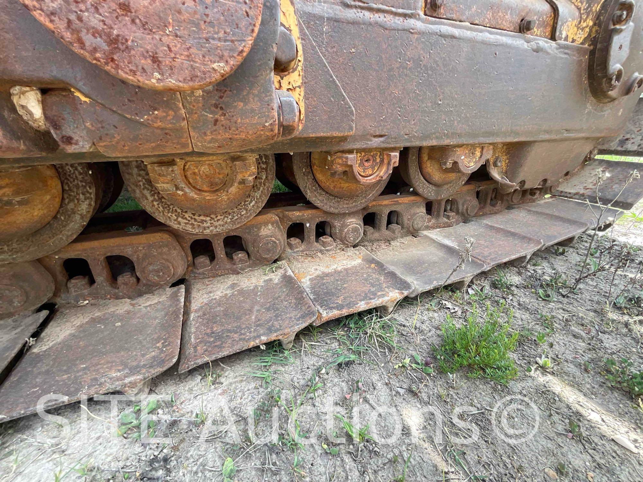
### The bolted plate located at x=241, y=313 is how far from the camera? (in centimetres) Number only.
60.1

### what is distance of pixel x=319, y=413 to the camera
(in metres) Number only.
0.490

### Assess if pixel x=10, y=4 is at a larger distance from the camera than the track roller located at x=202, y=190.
No.

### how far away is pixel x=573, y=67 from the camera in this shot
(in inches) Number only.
29.6

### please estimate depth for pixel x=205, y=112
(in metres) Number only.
0.397

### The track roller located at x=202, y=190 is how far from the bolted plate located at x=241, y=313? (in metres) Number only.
0.228

